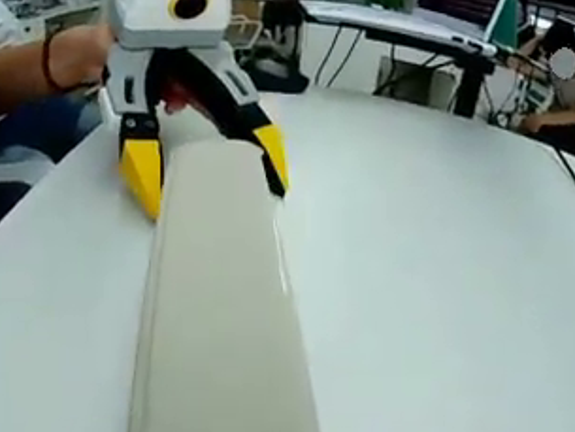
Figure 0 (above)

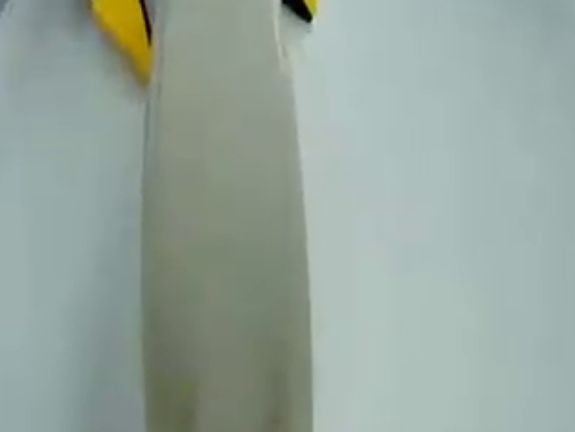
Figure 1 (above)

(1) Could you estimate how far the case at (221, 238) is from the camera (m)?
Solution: 0.132 meters, roughly.
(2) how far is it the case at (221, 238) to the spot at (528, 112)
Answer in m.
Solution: It's about 0.198 meters.
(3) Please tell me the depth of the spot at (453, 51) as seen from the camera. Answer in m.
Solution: That's 0.206 meters.
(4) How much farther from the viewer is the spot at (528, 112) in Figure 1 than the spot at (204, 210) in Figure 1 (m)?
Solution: 0.069 meters, approximately.
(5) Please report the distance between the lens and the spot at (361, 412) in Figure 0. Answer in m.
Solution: About 0.143 meters from the camera.
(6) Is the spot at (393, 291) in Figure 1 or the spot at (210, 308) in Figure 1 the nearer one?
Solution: Pretty sure it's the spot at (210, 308) in Figure 1.
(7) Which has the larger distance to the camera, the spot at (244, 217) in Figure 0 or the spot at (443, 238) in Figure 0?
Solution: The spot at (443, 238) in Figure 0 is further away.
